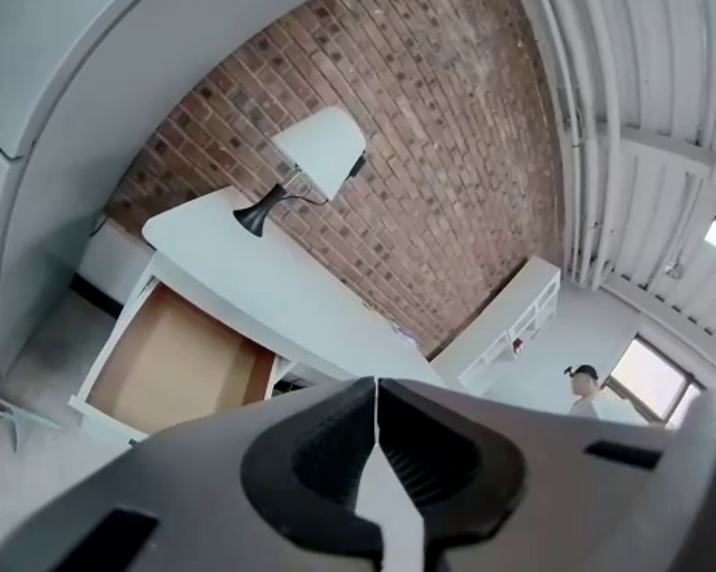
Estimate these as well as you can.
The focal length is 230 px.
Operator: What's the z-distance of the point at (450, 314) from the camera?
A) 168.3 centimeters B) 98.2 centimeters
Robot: A
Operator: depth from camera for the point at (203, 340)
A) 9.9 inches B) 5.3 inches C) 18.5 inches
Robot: C
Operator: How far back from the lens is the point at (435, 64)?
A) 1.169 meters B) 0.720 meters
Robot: B
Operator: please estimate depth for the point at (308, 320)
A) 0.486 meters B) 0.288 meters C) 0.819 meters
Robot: A
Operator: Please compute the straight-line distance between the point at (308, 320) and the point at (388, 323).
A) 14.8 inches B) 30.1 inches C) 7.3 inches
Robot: B
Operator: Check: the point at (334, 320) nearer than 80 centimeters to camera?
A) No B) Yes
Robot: B
